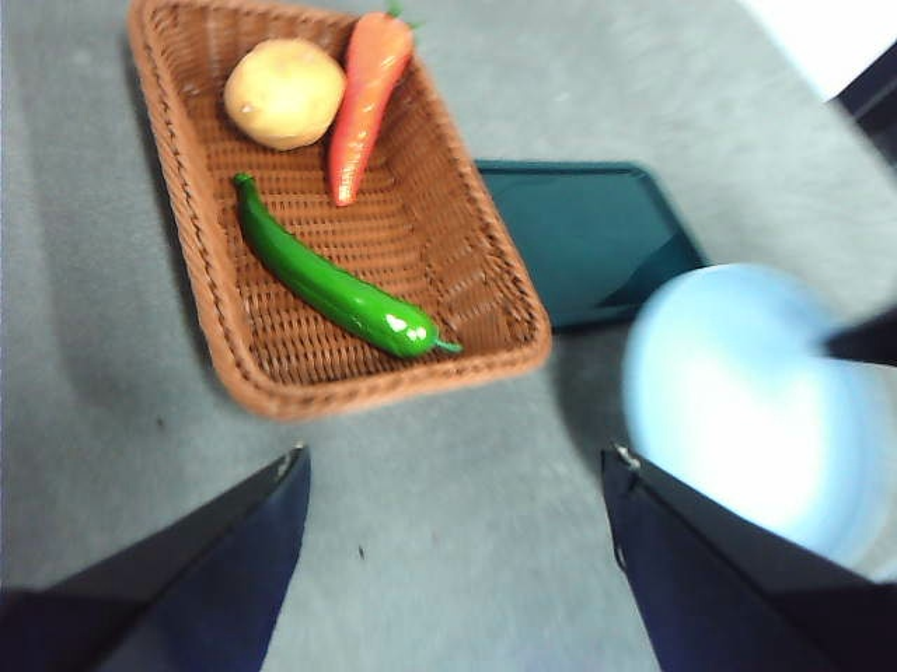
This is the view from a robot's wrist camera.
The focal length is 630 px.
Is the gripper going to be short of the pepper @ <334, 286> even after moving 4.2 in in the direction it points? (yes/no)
Yes
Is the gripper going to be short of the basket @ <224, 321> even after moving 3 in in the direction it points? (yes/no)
Yes
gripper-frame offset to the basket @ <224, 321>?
Move the gripper 112 mm left, 28 mm down and 173 mm forward.
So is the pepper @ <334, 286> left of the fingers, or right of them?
Left, as far as I can tell.
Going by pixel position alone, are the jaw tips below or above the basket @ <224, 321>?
The jaw tips appear below the basket @ <224, 321> in the picture.
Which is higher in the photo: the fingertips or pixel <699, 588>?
In the photo, the fingertips appear higher than pixel <699, 588>.
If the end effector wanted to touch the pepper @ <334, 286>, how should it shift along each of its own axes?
In the gripper's own frame, the offset from the fingertips to the pepper @ <334, 286> is 71 mm left, 28 mm down and 236 mm forward.
